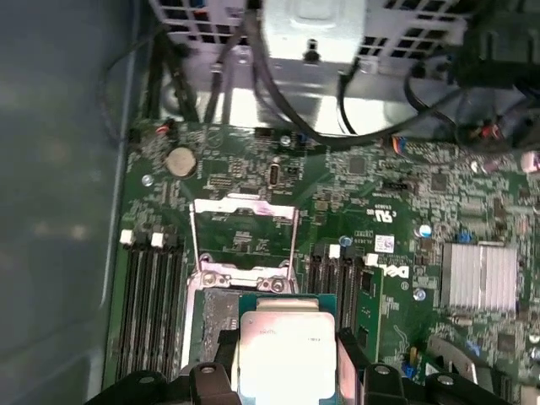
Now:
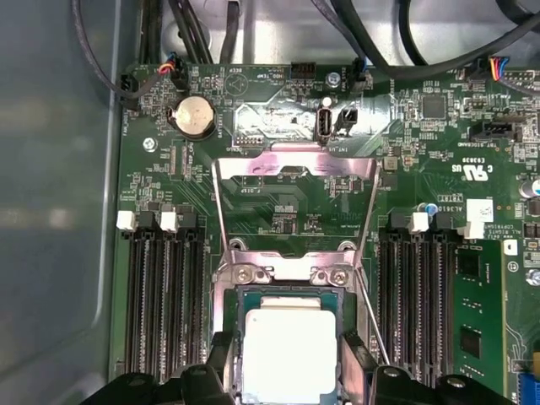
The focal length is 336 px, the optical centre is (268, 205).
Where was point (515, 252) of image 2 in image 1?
[406, 276]
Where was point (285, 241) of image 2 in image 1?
[241, 257]
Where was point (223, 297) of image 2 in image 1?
[194, 295]
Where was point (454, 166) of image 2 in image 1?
[368, 210]
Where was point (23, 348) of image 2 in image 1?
[56, 322]
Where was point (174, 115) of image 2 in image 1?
[166, 160]
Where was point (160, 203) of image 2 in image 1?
[152, 224]
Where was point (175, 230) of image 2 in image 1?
[161, 246]
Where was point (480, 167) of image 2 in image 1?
[387, 212]
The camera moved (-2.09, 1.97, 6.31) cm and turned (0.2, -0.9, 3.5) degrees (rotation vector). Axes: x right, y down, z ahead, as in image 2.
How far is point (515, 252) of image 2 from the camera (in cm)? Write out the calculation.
In image 1: (406, 276)
Lens distortion: small
Corrected for the turn = (406, 276) rotated by (-0.2, 0.9, -3.5) degrees = (416, 269)
Parallax in x = 416 - 515 = -99 px
Pixels from centre = 416 - 268 = 148 px
Depth = (focal length · move right - pixels from centre · move ahead) / parallax = (336 · (-2.09) - 148 · 6.31) / (-99) = (-702.24 - 933.88) / (-99) = -1636.12 / (-99) = 16.5 cm
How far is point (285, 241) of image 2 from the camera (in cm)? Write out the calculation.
In image 1: (241, 257)
Lens distortion: small
Corrected for the turn = (241, 257) rotated by (-0.2, 0.9, -3.5) degrees = (250, 260)
Parallax in x = 250 - 285 = -35 px
Pixels from centre = 250 - 268 = -18 px
Depth = (focal length · move right - pixels from centre · move ahead) / parallax = (336 · (-2.09) - (-18) · 6.31) / (-35) = (-702.24 - (-113.58)) / (-35) = -588.66 / (-35) = 16.8 cm
